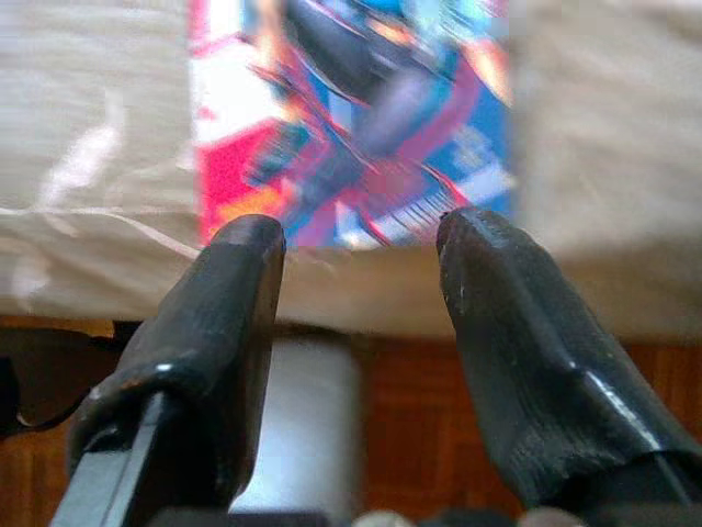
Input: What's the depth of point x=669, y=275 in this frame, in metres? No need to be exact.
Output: 0.23 m
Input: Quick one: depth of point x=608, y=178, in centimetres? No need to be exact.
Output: 20 cm
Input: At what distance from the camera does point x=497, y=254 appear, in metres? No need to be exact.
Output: 0.07 m
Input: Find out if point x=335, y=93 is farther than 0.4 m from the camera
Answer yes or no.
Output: no
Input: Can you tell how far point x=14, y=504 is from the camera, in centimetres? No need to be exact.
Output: 87 cm
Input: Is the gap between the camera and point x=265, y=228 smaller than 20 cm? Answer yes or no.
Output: yes
